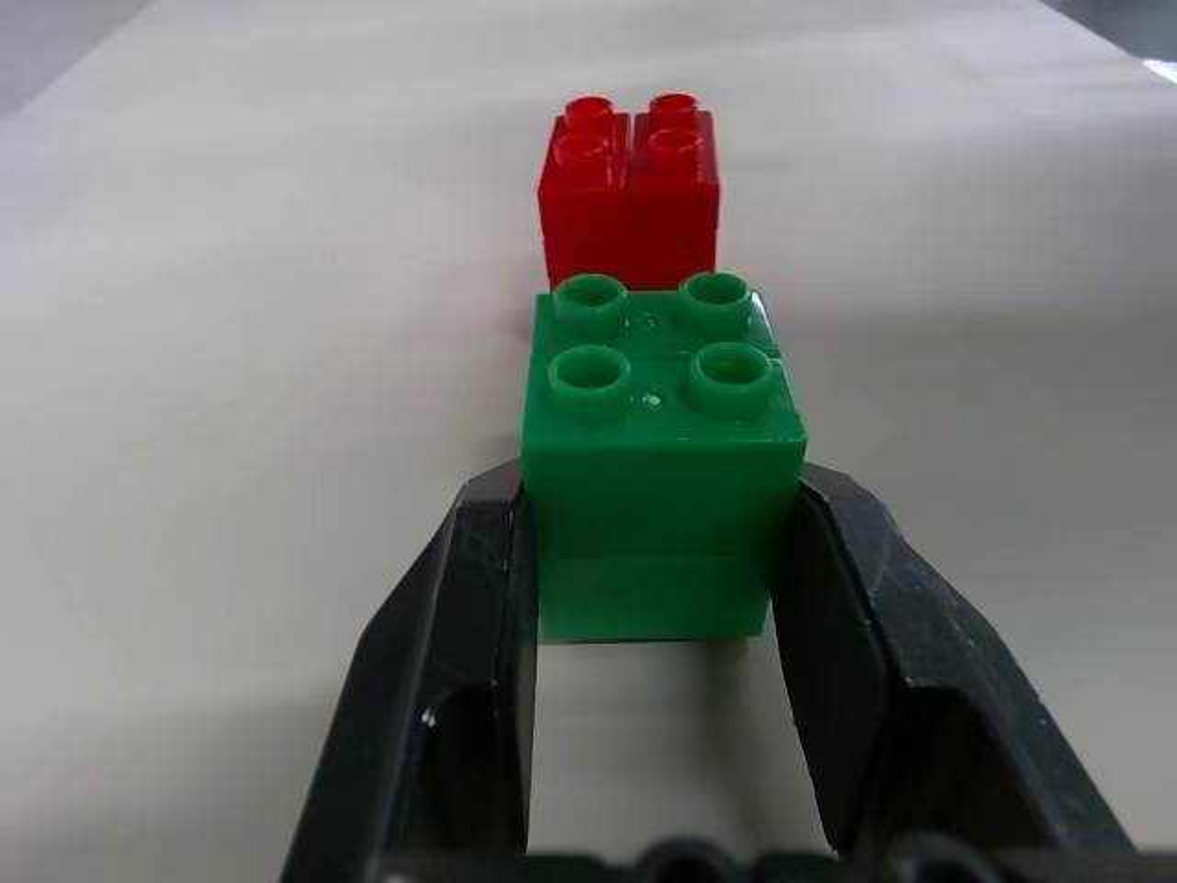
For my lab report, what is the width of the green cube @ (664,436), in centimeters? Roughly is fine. 3
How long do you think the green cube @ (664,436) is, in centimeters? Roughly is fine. 5
